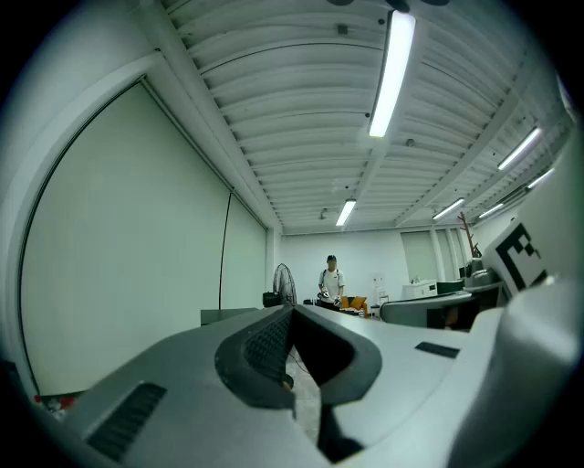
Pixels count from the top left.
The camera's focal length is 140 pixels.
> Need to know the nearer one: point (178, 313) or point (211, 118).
point (178, 313)
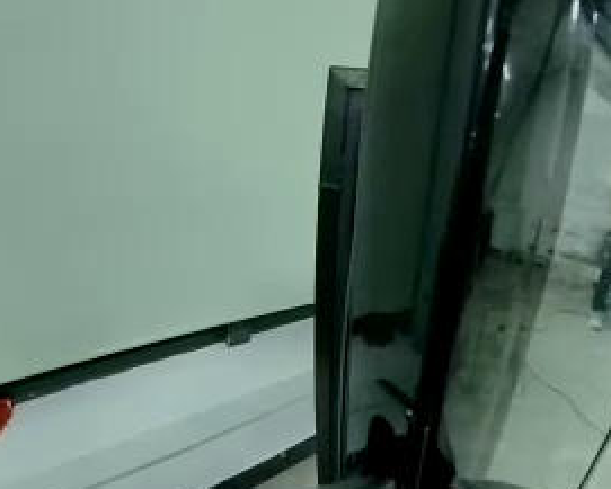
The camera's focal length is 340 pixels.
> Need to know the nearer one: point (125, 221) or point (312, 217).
point (125, 221)
